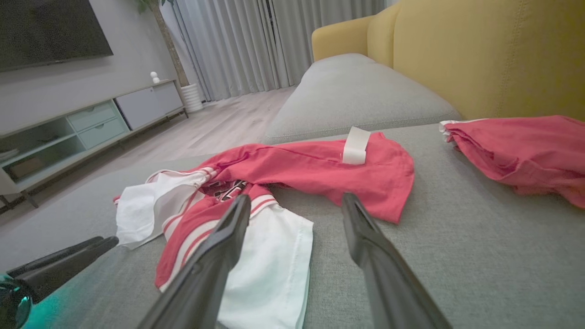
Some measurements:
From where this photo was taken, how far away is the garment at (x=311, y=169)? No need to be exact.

Somewhere near 27 centimeters.

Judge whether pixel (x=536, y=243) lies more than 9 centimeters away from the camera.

yes

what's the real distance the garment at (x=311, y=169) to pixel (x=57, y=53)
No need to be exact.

Around 273 centimeters.

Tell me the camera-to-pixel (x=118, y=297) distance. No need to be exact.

About 21 centimeters.

